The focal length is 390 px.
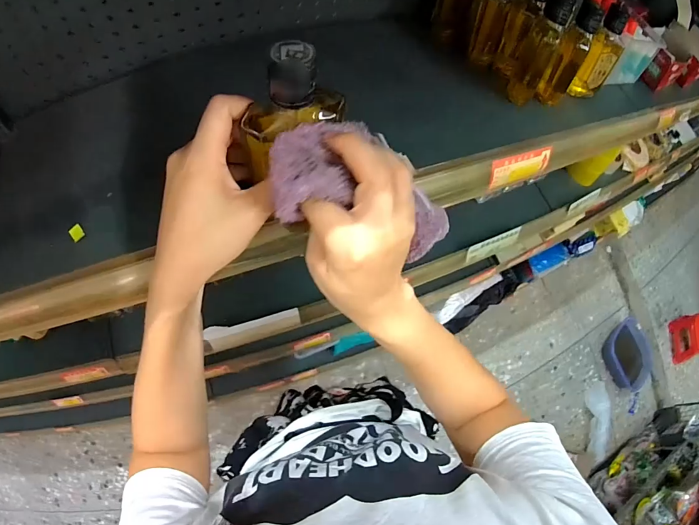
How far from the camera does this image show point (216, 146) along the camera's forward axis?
0.726 feet

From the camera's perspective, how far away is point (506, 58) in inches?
15.80

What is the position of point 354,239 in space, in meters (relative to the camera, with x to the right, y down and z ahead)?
(0.003, -0.014, 0.231)

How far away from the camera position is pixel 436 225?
30.3cm

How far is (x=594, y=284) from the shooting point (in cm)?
171.5

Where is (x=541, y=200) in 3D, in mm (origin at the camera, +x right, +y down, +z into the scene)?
(440, -127, 785)

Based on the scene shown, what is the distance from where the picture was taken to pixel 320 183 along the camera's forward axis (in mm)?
214

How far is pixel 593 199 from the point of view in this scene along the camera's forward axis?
0.751m

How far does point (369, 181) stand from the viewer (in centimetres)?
21.8

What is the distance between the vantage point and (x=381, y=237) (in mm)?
234

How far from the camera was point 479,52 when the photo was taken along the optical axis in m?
0.416

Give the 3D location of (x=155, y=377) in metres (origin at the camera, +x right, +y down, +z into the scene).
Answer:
(-0.150, 0.095, 0.268)
